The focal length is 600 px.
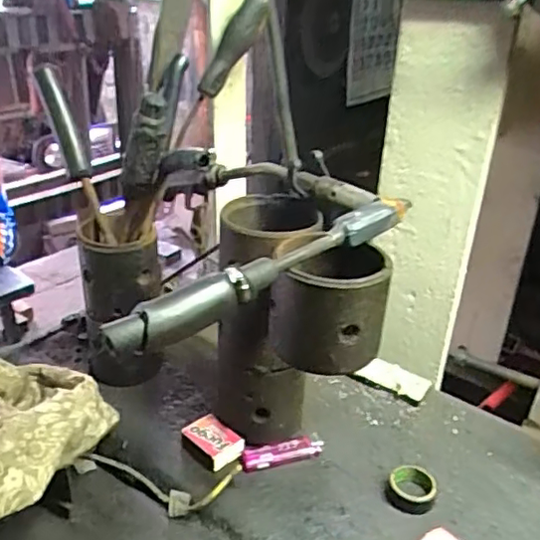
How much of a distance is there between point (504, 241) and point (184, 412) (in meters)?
0.618

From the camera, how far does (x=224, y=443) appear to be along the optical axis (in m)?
0.576

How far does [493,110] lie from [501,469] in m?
0.369

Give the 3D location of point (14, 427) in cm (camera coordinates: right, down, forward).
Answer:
(-19.6, 12.1, 45.5)

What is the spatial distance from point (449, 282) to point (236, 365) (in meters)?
0.342

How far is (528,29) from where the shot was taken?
2.735ft

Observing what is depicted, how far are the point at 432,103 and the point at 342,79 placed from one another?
159.6cm

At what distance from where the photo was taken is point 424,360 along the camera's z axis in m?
0.831

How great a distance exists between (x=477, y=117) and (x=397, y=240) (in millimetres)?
187

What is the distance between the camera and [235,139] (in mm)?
750

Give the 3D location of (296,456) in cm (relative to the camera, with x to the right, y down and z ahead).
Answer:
(2.6, 18.0, 57.7)

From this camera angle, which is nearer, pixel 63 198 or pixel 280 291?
pixel 280 291

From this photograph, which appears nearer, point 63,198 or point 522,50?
point 522,50

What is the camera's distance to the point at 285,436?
1.900 feet

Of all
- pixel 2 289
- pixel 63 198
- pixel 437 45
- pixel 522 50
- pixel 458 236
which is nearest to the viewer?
pixel 437 45

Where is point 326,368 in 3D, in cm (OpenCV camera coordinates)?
(4.3, 7.4, 45.2)

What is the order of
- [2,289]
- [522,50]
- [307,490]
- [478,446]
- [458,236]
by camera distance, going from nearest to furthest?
[307,490] → [478,446] → [458,236] → [522,50] → [2,289]

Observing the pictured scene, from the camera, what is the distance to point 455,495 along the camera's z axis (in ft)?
1.816

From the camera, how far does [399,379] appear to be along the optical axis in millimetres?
669

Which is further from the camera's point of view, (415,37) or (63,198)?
(63,198)

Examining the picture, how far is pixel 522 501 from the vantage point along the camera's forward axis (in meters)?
0.551

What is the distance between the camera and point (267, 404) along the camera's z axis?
566 millimetres

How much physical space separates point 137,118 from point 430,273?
44.0cm
